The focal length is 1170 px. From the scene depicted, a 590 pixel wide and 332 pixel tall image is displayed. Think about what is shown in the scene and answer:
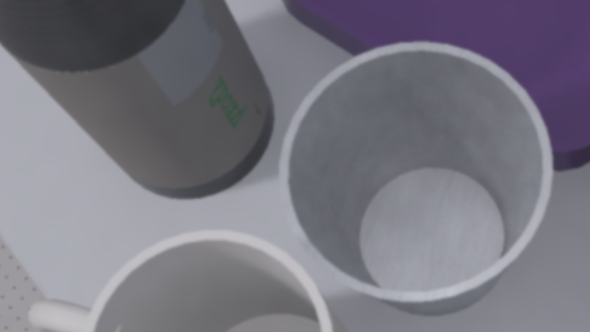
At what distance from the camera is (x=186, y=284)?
15.53 inches

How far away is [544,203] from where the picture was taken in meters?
0.37

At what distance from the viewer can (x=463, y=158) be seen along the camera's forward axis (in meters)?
0.45

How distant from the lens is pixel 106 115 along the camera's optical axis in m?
0.40

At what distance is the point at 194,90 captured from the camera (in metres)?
0.40

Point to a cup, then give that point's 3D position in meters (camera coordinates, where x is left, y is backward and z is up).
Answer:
(416, 175), at (-0.048, -0.467, -0.004)

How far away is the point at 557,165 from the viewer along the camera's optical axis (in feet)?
1.49
